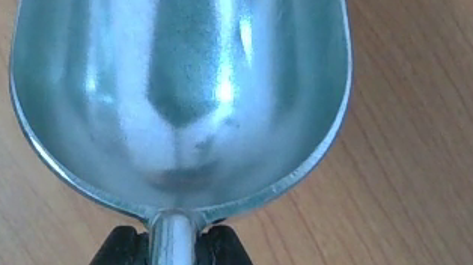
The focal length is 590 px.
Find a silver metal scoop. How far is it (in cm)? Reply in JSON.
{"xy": [183, 59], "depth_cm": 11.7}
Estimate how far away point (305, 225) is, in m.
0.235
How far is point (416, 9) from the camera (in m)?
0.234
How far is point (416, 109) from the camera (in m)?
0.236
